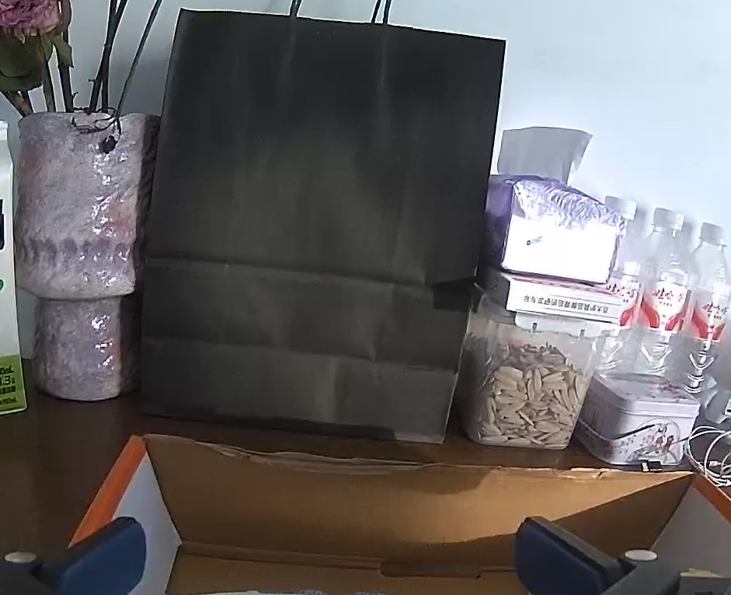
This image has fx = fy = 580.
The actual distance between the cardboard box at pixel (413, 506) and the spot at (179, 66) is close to 35.1 cm.
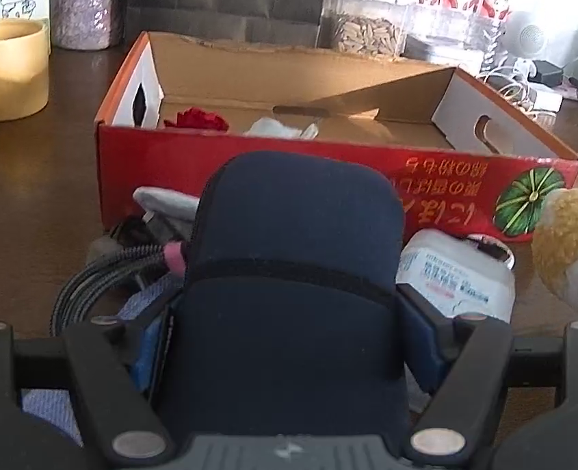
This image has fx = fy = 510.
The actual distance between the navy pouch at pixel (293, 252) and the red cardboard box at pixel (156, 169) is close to 16.8 cm.
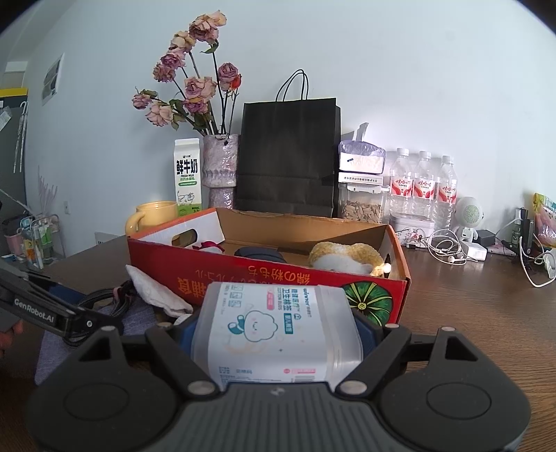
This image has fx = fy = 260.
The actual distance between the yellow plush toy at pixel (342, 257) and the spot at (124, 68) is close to 126.0 cm.
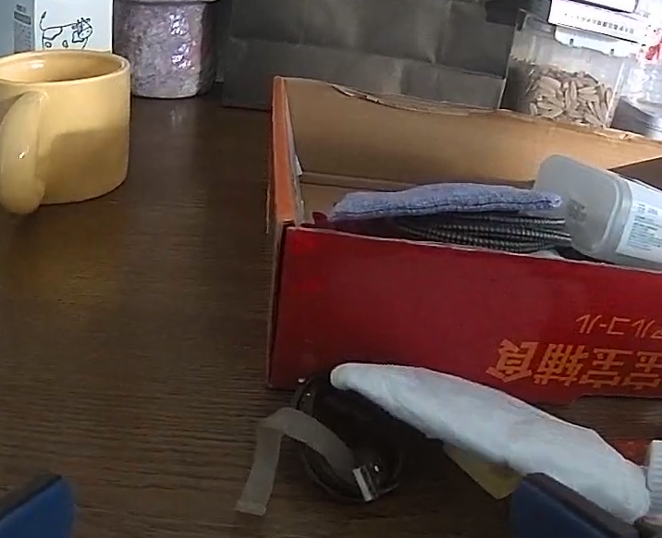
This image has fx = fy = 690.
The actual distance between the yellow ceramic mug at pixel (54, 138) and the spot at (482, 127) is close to 27.2 cm.
